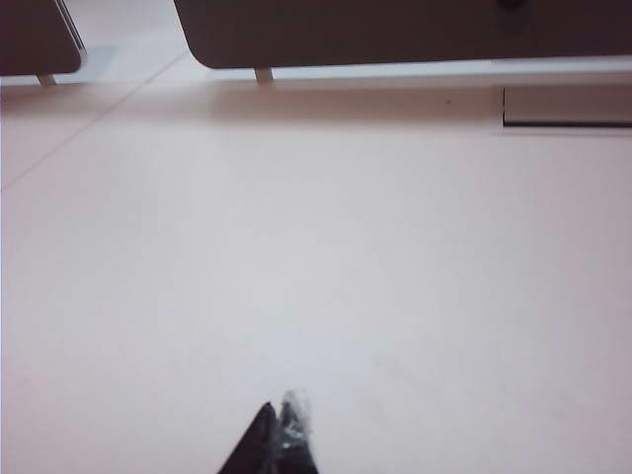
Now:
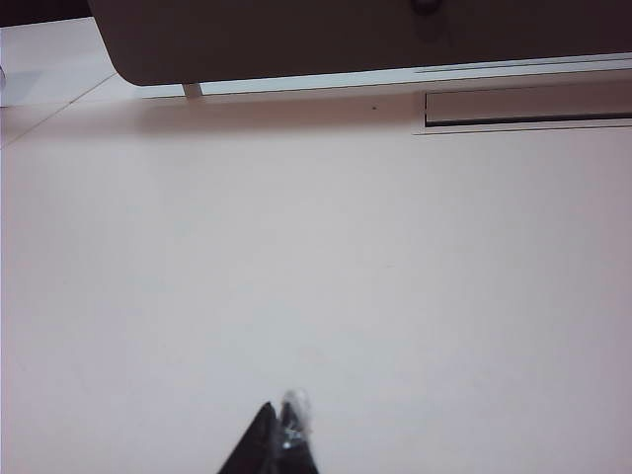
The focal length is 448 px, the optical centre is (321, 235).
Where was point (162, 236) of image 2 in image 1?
[239, 228]
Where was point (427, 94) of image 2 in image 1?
[505, 89]
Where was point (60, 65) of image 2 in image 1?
[135, 41]
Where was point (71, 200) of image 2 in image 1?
[153, 185]
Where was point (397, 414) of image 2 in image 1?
[470, 432]
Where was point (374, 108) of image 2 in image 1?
[448, 102]
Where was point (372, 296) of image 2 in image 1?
[445, 309]
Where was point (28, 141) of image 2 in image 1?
[109, 121]
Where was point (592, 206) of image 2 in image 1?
out of view
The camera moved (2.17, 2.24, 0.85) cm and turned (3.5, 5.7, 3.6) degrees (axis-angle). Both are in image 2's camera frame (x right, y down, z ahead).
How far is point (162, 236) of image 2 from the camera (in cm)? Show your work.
In image 1: (239, 228)
Lens distortion: small
With the camera's turn undone = (239, 228) rotated by (-3.5, -5.7, -3.6) degrees = (192, 262)
Disparity in x = 192 − 162 = 30 px
Pixels from centre = 192 − 321 = -129 px
Depth = (focal length × move right − pixels from centre × move ahead) / disparity = (448 × 2.17 − (-129) × 0.85) / 30 = (972.16 − (-109.65)) / 30 = 1081.81 / 30 = 36.1 cm
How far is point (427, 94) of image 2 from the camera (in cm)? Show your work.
In image 1: (505, 89)
Lens distortion: small
With the camera's turn undone = (505, 89) rotated by (-3.5, -5.7, -3.6) degrees = (444, 114)
Disparity in y = 114 − 94 = 20 px
Pixels from centre = 114 − 235 = -121 px
Depth = (focal length × move down − pixels from centre × move ahead) / disparity = (448 × 2.24 − (-121) × 0.85) / 20 = (1003.52 − (-102.85)) / 20 = 1106.37 / 20 = 55.3 cm
